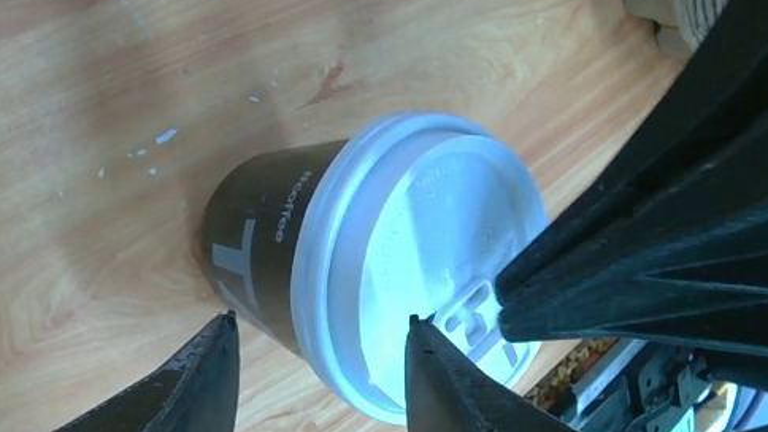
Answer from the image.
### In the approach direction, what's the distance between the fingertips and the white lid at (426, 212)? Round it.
4 cm

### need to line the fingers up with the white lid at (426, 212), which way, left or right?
right

